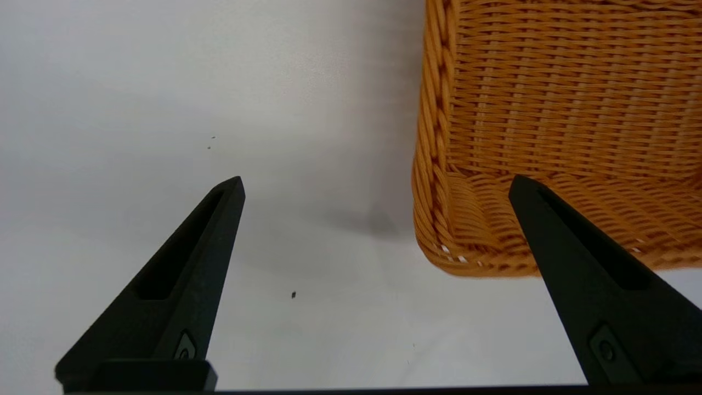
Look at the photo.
Is point 661,182 further back in the scene than point 90,260? Return a boolean. -> true
Please report the distance between the lens and point 570,126. -> 252 millimeters
From where this photo was taken, how far away is point 341,100? -> 230 millimeters
Estimate depth: point 35,354. -> 240 millimeters
Tell me the distance between the camera and point 411,86. -> 235 millimeters
Estimate depth: point 248,142. -> 228 millimeters
How much distance lies between point 35,354 and point 661,182, point to point? -> 469 millimeters
Find the distance between point 341,100 and point 570,126. -> 165 millimeters
